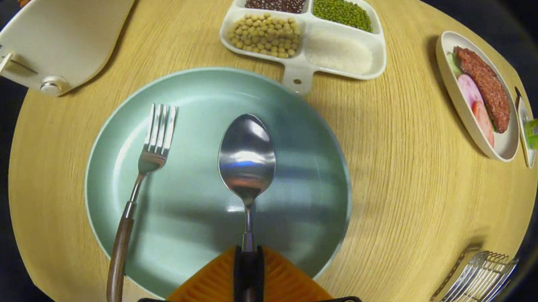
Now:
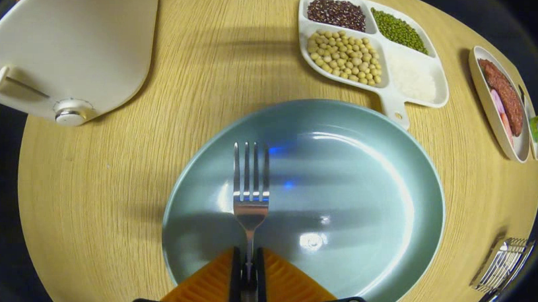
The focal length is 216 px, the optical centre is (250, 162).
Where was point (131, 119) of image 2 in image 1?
[94, 91]
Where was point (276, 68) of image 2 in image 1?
[204, 48]
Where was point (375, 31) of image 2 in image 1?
[306, 11]
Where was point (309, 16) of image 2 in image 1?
[246, 4]
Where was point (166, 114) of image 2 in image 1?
[117, 86]
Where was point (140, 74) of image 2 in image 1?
[103, 57]
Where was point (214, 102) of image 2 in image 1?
[150, 77]
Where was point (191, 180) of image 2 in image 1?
[111, 130]
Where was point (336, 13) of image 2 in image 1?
out of view
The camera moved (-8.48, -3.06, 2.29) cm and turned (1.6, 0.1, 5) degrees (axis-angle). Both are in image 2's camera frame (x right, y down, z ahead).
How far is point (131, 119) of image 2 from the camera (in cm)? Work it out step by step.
Same point in image 1: (94, 91)
Lens distortion: too large to triangulate
Depth by eye ≈ 17.9 cm
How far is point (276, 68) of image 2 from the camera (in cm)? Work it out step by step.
Same point in image 1: (204, 48)
Lens distortion: too large to triangulate
Depth by eye ≈ 17.5 cm
